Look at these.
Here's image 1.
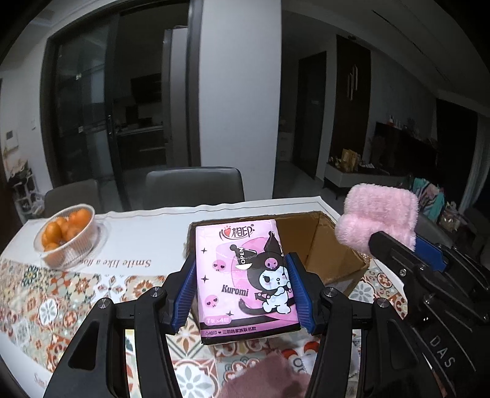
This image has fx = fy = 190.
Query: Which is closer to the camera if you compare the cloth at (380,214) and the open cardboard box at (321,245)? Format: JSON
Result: {"answer": "cloth"}
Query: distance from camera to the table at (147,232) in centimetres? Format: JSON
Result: {"answer_cm": 48.5}
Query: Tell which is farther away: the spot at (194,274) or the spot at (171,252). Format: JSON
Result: {"answer": "spot at (171,252)"}
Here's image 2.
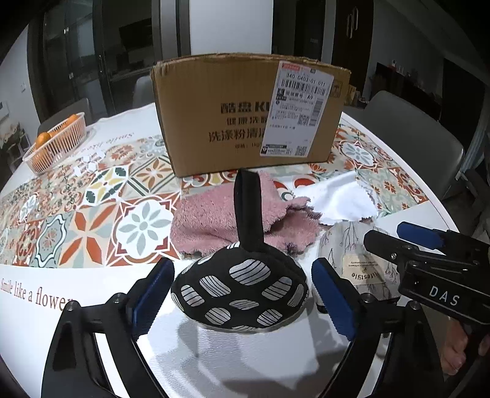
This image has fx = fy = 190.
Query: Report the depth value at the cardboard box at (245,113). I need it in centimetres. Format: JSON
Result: {"answer_cm": 18.8}
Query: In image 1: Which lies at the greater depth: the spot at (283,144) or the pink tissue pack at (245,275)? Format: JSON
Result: {"answer": "spot at (283,144)"}
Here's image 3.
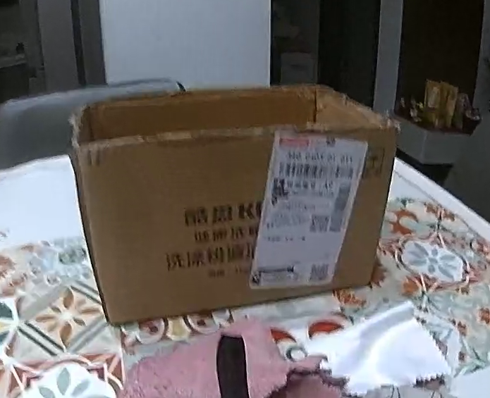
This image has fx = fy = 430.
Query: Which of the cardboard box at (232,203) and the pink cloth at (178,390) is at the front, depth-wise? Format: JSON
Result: {"answer": "pink cloth"}
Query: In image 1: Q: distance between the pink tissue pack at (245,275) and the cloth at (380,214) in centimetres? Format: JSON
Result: {"answer_cm": 9.9}
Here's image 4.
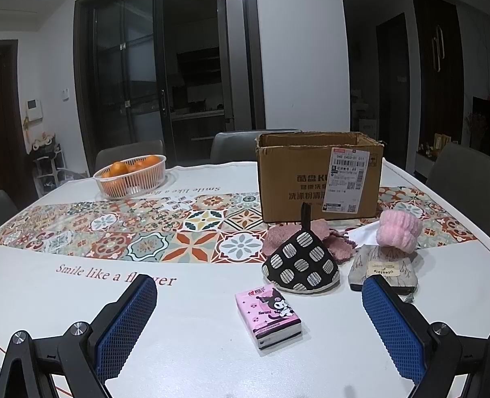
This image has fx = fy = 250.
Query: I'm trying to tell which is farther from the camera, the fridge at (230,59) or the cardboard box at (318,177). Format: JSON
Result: {"answer": "fridge"}
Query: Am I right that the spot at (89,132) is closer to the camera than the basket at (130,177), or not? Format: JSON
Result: {"answer": false}
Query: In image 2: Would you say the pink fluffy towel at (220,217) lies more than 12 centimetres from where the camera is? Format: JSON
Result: {"answer": true}
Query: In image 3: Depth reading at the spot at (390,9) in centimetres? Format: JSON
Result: {"answer_cm": 246.4}
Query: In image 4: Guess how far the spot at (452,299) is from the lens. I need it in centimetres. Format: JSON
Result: {"answer_cm": 22.8}
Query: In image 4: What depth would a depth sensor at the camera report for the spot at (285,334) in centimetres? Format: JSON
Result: {"answer_cm": 23.0}
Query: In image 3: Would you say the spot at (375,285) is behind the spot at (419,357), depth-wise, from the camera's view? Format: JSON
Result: {"answer": true}
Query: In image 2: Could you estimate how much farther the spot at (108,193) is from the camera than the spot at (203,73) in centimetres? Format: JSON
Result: {"answer_cm": 8.0}
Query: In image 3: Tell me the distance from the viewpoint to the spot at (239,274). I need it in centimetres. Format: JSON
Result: {"answer_cm": 32.5}
